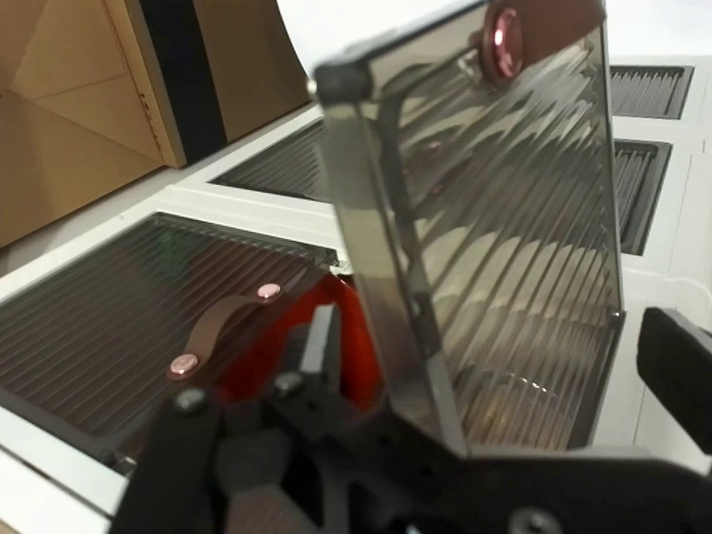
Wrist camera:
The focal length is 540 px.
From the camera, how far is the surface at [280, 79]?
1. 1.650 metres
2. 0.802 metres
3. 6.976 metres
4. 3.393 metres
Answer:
1
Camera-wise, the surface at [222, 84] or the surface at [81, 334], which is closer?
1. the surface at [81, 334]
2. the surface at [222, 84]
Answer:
1
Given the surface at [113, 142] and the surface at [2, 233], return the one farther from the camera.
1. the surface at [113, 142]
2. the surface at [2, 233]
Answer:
1
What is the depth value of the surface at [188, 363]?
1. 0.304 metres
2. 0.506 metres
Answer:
1
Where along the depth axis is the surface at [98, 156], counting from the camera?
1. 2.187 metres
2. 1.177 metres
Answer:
2
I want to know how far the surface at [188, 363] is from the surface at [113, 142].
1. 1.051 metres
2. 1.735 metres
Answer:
1
